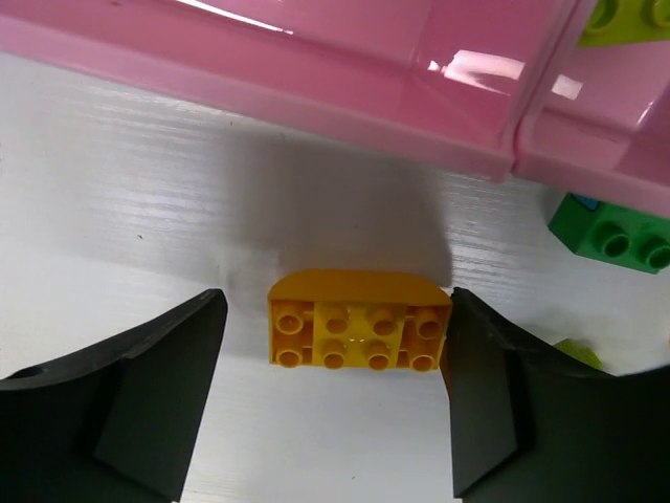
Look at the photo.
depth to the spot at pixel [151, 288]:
158 millimetres
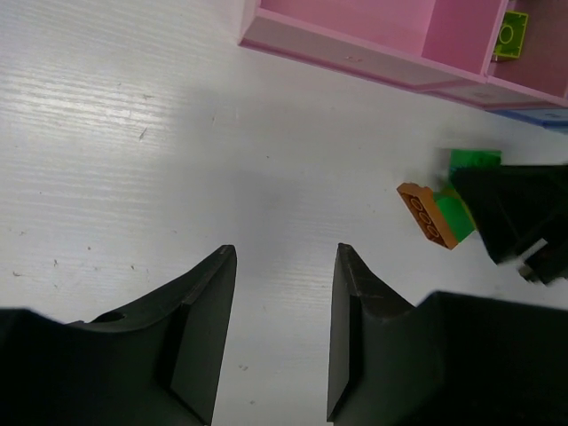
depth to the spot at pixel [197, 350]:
92 millimetres
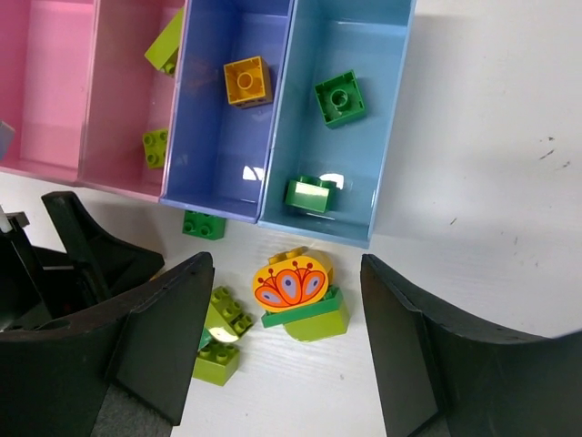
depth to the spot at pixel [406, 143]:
282 millimetres
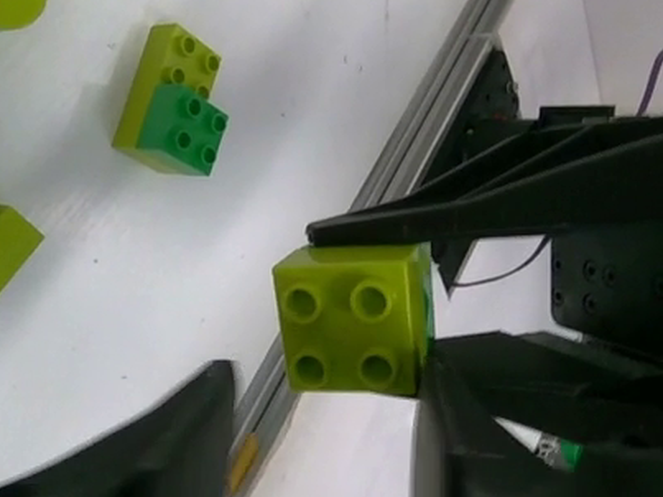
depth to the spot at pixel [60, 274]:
297 millimetres
